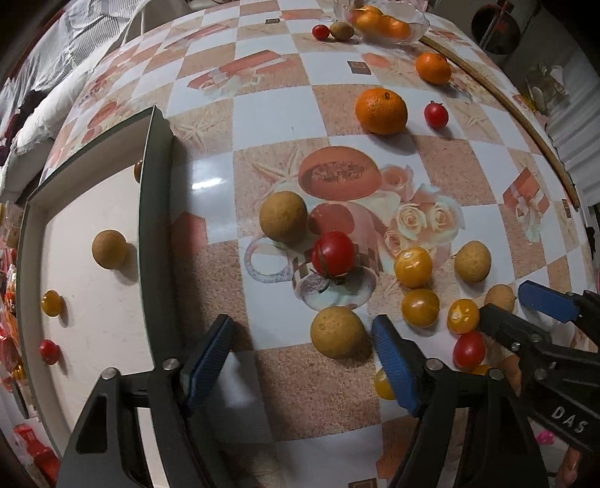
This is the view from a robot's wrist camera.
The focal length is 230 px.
Does the round tan longan @ <337, 331> have a width above 1 cm? Answer: Yep
Where the glossy red cherry tomato @ <332, 253> currently is, that's where the round tan longan @ <337, 331> should go; what's the move in the camera's left/right, up/down and forward/back directions? (in cm) Use signs: + is right and up and forward. Answer: (-0.2, 3.6, 0.8)
Would a finger opening of 5 cm be wide enough for the glossy red cherry tomato @ <332, 253>? Answer: Yep
